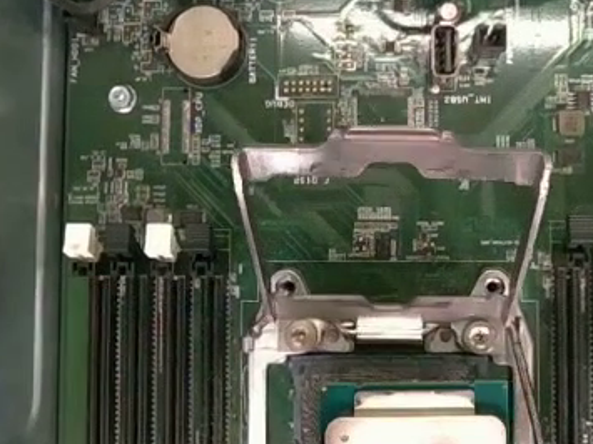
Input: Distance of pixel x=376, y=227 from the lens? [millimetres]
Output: 178 millimetres or so.
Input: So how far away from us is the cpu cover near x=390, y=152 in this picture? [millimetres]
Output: 177 millimetres or so.
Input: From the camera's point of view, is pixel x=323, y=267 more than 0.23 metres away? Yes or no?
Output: No
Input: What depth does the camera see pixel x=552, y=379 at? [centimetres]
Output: About 16.8 centimetres.
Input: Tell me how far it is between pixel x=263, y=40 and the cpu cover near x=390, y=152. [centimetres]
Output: Approximately 4.7 centimetres.
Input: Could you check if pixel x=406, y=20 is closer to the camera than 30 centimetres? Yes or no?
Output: Yes
